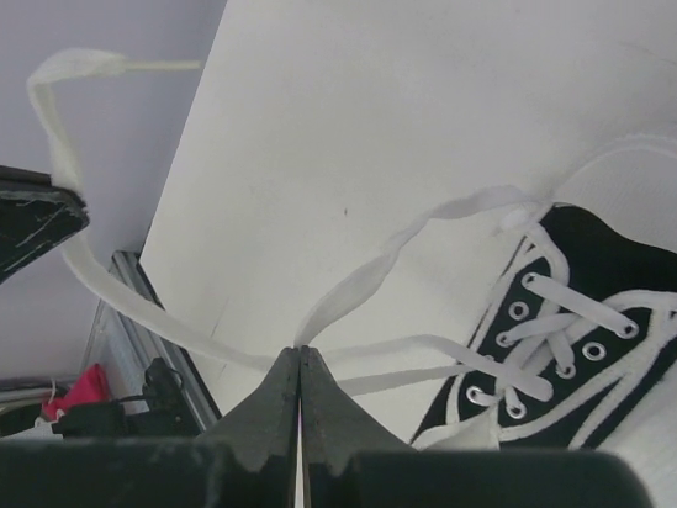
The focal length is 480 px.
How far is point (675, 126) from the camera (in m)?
0.228
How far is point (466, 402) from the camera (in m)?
0.249
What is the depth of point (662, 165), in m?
0.232
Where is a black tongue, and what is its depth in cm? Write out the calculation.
Location: (608, 264)
Endpoints: (598, 299), (627, 240)
Span in the image = √((627 − 598)² + (299 − 240)²) = 66 px
True span ≈ 3.0 cm
Distance = focal length × true span ÷ span in the image = 480 × 3.0 ÷ 66 = 21.8 cm
